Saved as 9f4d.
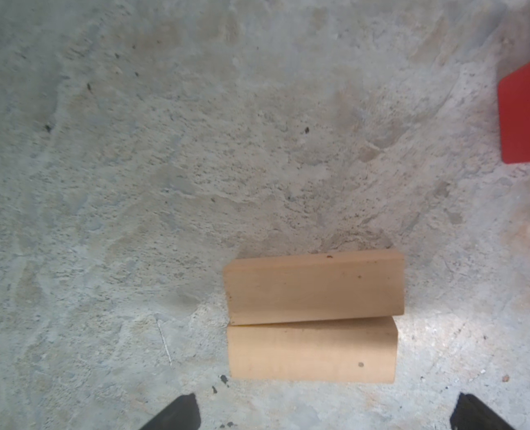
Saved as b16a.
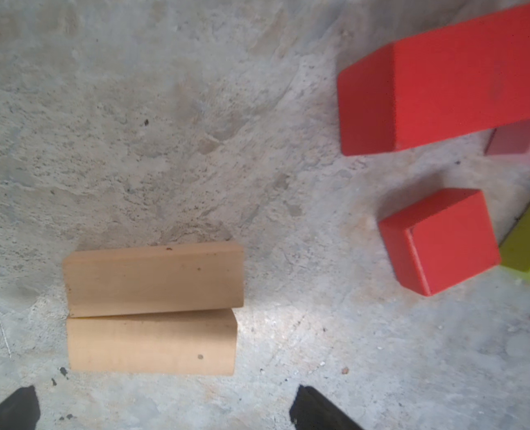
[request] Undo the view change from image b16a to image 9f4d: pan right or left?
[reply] right
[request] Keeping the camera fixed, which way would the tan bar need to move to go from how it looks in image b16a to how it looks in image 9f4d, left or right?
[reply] right
